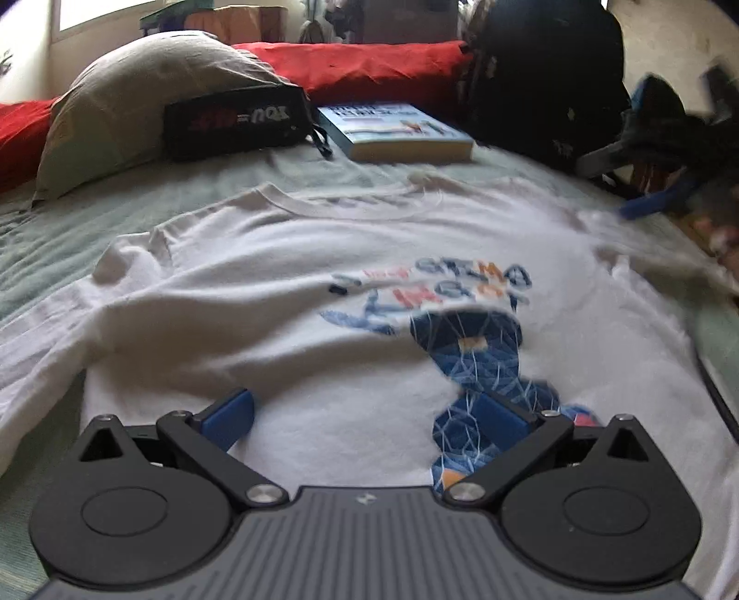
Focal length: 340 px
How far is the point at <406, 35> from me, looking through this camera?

131.2 cm

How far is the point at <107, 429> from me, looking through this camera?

7.1 cm

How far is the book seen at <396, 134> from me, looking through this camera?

42.5 cm

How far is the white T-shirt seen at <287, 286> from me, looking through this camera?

18.6 cm

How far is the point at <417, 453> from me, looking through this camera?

13.2 cm

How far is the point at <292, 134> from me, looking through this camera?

42.0 cm

